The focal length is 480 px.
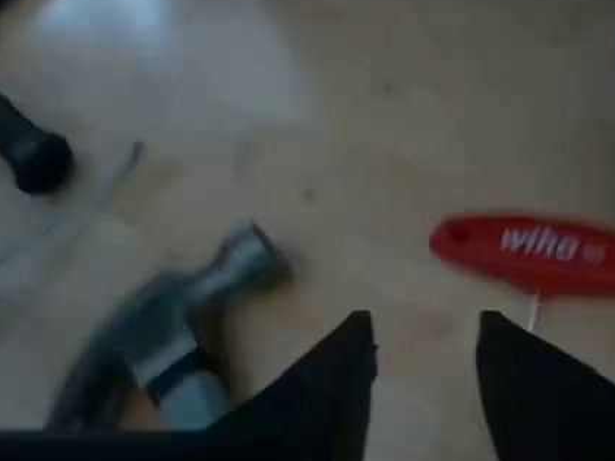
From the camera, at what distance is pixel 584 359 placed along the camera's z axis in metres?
0.13

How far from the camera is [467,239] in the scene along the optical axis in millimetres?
164

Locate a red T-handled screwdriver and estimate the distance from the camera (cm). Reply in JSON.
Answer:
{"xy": [555, 256], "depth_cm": 14.4}

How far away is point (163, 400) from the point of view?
165 millimetres

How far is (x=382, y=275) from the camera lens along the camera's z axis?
0.575ft

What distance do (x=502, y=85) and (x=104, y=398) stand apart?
20.3cm

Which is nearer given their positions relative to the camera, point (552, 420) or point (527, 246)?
point (552, 420)

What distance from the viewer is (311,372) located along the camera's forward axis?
7.4 cm

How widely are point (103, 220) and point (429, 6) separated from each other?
0.654ft

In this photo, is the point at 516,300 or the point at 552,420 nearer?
the point at 552,420

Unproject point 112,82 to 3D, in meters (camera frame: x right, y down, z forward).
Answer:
(-0.122, -0.093, 0.323)

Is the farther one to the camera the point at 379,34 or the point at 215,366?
the point at 379,34

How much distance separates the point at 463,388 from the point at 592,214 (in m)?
0.08

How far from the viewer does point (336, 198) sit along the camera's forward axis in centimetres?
20.3

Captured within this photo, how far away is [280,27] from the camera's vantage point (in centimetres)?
28.6

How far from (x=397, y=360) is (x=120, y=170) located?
0.617 ft

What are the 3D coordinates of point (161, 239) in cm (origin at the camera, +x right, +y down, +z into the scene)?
(-6.6, 0.4, 23.1)

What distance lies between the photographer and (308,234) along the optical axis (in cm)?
19.9
